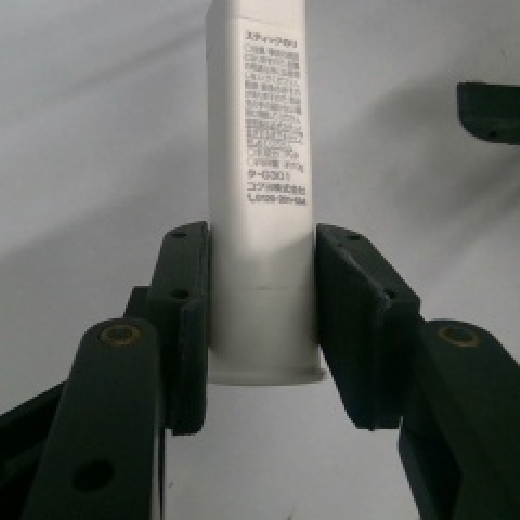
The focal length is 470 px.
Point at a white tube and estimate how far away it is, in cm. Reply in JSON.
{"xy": [263, 284], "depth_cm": 9.6}
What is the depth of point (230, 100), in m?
0.100
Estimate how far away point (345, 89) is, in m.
0.181
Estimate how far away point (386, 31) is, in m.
0.194
